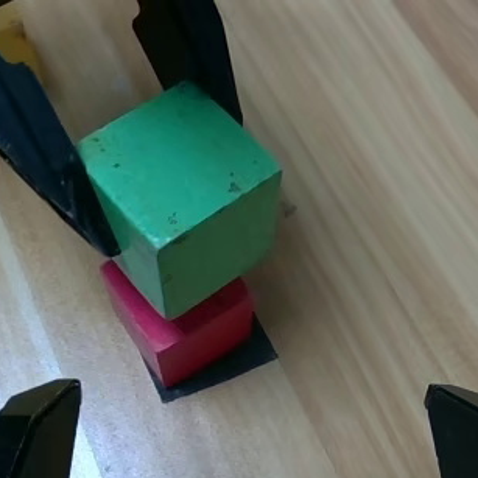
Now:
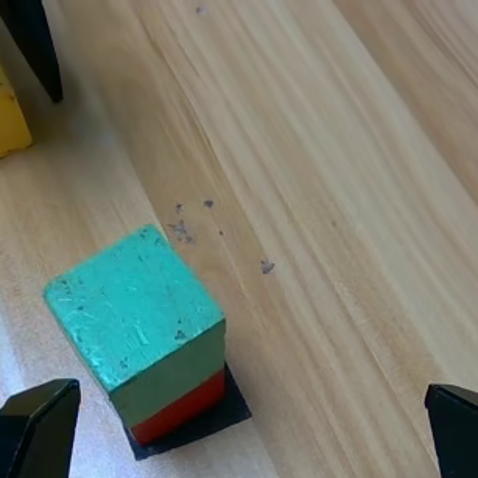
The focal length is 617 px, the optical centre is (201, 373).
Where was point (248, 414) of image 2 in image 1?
[274, 355]
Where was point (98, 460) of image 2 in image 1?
[124, 403]
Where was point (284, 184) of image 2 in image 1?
[302, 127]
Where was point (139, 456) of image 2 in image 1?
[165, 399]
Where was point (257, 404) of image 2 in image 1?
[283, 344]
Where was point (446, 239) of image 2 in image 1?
[468, 179]
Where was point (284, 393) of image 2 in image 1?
[309, 334]
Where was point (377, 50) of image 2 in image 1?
out of view
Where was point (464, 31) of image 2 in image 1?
out of view
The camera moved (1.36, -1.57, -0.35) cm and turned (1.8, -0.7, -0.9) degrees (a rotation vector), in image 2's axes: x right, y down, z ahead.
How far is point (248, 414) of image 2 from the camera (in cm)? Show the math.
Match in image 1: (274, 355)
Lens distortion: small
Without the rotation = (274, 355) rotated by (-1.8, 0.7, 0.9) degrees = (282, 376)
Parallax in y = 376 - 414 = -38 px
Pixels from centre = 376 - 373 = 3 px
Depth = (focal length * move down - pixels from centre * move ahead) / parallax = (617 * (-1.57) - 3 * (-0.35)) / (-38) = (-968.69 - (-1.05)) / (-38) = -967.64 / (-38) = 25.5 cm
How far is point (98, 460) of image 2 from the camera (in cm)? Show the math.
Match in image 1: (124, 403)
Lens distortion: small
Without the rotation = (124, 403) rotated by (-1.8, 0.7, 0.9) degrees = (131, 421)
Parallax in y = 421 - 460 = -39 px
Pixels from centre = 421 - 373 = 48 px
Depth = (focal length * move down - pixels from centre * move ahead) / parallax = (617 * (-1.57) - 48 * (-0.35)) / (-39) = (-968.69 - (-16.8)) / (-39) = -951.89 / (-39) = 24.4 cm
